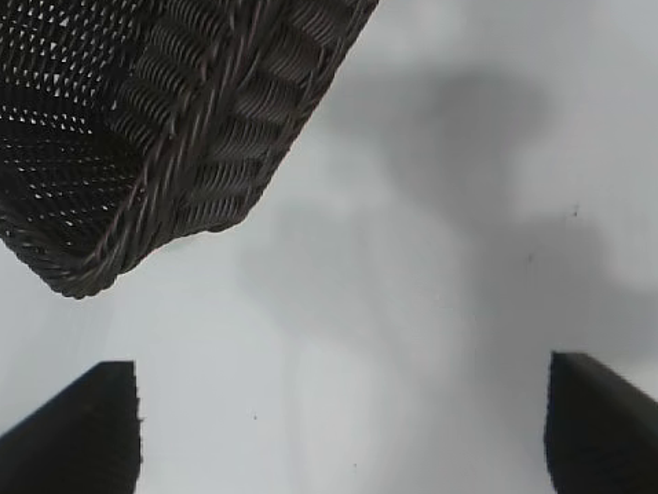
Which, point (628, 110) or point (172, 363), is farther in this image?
point (172, 363)

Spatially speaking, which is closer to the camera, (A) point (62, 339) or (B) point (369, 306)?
(B) point (369, 306)

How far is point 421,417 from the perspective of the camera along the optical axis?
29.7cm

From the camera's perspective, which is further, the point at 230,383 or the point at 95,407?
the point at 230,383

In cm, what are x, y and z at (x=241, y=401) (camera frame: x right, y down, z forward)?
(-4.4, 7.8, 36.0)

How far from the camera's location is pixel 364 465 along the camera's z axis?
1.039ft

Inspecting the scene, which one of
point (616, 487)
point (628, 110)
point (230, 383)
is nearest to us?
point (616, 487)

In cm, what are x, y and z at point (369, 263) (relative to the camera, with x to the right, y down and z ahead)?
(1.8, 0.7, 31.4)

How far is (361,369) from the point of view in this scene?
317mm

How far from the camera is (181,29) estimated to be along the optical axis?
1.238ft

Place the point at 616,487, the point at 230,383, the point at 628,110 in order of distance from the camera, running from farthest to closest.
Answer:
the point at 230,383 → the point at 628,110 → the point at 616,487

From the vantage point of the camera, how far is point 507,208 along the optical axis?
280 mm

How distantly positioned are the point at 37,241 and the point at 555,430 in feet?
0.83

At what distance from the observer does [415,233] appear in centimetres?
30.2

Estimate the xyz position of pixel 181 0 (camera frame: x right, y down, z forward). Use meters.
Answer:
(-0.079, -0.131, 0.374)

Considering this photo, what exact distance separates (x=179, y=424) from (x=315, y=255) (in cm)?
13.0

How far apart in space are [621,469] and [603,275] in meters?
0.18

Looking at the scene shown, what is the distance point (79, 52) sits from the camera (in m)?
0.37

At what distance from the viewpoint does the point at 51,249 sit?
0.998 feet

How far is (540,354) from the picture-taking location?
27.1 cm

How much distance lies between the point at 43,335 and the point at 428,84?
0.30 meters

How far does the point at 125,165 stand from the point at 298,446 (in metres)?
0.17

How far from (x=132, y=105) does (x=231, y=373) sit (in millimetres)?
159
